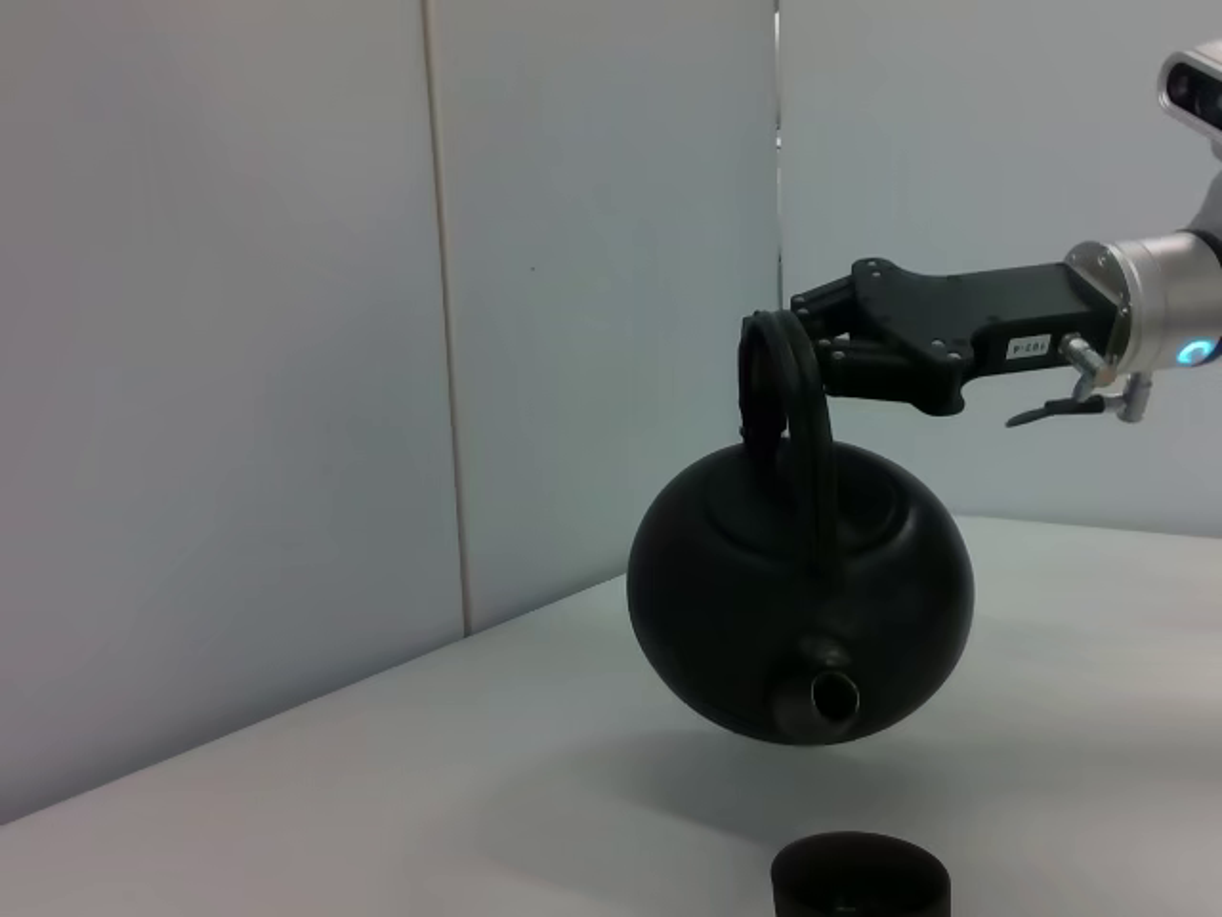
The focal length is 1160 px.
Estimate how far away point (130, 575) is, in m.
0.51
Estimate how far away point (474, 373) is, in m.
0.67
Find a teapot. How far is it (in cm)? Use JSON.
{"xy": [802, 595], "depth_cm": 38.2}
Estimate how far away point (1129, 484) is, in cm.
85.8
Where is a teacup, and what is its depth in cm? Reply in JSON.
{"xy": [860, 881], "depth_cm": 35.8}
